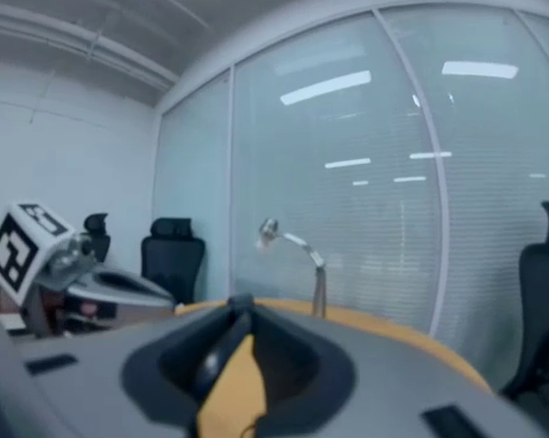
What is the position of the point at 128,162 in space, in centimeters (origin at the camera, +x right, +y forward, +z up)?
(-152.8, 146.6, 62.9)

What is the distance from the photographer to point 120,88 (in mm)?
1312

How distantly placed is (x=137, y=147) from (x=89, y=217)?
95.5 centimetres

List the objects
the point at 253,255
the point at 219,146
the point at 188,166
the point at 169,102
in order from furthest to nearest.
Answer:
1. the point at 169,102
2. the point at 188,166
3. the point at 219,146
4. the point at 253,255

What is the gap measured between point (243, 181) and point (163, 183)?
3.335 feet

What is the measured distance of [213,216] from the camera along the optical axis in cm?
118.3

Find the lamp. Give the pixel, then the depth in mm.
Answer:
(320, 289), 457 mm

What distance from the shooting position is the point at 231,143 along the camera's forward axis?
1.119m

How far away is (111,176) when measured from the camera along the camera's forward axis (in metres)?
1.307

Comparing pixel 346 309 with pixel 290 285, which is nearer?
pixel 346 309

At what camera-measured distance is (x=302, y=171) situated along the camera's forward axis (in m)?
0.905

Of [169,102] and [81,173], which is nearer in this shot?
[81,173]

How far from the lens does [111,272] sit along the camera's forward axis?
0.143 metres

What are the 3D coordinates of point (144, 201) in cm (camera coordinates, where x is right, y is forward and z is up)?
(-140.1, 161.1, 20.1)

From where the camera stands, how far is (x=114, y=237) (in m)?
1.325

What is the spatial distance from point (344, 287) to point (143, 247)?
1.366 metres

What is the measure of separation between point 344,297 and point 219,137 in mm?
1267

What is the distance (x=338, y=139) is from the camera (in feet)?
2.709
